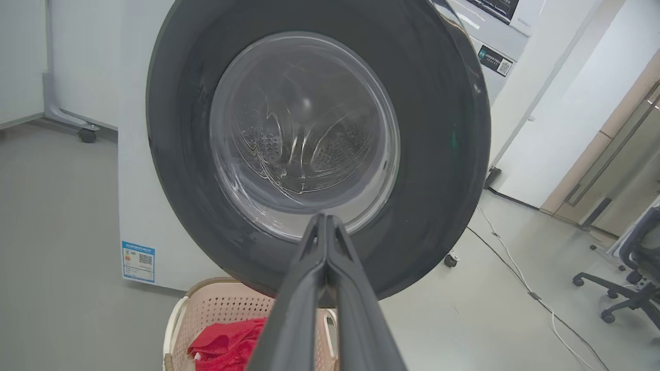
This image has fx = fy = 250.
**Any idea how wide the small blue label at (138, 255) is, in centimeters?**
7 cm, roughly.

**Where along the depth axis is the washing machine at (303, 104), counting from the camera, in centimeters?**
Roughly 42 cm from the viewpoint.

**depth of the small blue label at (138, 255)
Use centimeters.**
Its depth is about 51 cm.

